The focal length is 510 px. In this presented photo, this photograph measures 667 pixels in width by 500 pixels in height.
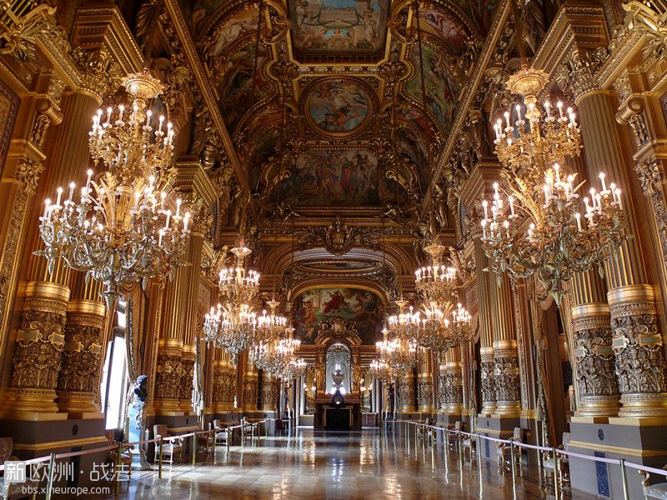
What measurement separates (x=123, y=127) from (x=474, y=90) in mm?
9505

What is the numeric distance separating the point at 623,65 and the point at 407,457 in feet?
31.5

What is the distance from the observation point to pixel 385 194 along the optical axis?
2333 cm

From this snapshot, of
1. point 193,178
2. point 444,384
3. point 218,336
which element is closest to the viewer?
point 218,336

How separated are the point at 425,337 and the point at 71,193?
751cm

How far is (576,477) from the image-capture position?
718cm

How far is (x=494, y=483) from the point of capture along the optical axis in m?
8.04

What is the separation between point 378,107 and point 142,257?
567 inches

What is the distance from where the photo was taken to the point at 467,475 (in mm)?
9070

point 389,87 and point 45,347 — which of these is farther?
point 389,87

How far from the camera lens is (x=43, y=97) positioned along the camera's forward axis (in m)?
6.95

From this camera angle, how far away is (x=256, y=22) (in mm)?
13938

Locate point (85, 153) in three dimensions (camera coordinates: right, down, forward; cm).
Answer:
(-371, -144, 759)

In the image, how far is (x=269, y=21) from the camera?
1397 cm

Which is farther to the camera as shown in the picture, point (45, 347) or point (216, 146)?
point (216, 146)

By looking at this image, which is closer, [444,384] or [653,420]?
[653,420]

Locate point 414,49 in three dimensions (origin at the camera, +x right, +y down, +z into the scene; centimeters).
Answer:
(243, -600, 1519)

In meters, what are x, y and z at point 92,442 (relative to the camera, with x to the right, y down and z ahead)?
(-3.39, 2.70, 7.12)

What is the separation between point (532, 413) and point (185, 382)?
7.89 m

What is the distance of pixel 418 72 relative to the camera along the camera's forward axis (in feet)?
53.0

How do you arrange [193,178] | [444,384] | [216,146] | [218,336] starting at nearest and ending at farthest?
[218,336] → [193,178] → [216,146] → [444,384]

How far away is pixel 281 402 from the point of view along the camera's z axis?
31.1 meters

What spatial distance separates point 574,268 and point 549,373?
6735 mm
